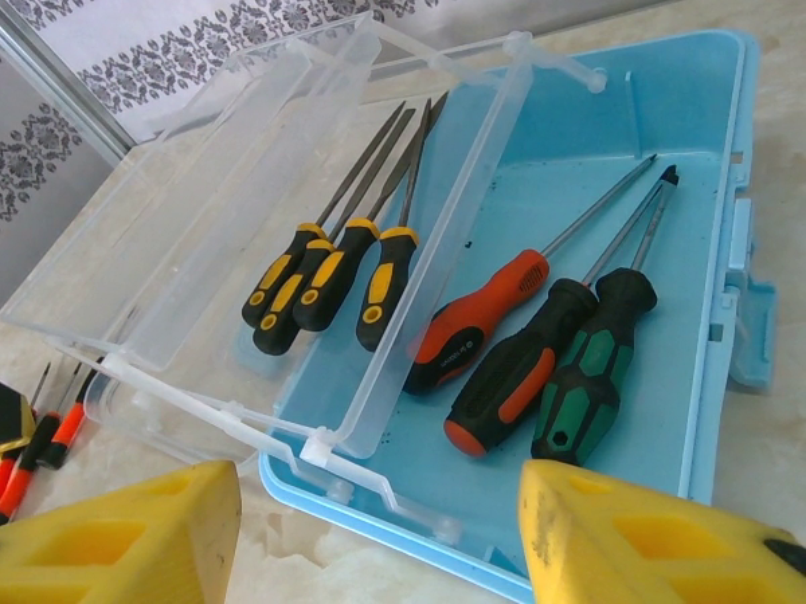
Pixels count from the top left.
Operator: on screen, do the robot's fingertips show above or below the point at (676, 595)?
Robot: Above
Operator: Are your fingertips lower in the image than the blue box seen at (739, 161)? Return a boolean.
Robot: True
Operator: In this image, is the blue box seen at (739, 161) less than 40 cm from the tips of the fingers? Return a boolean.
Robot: True
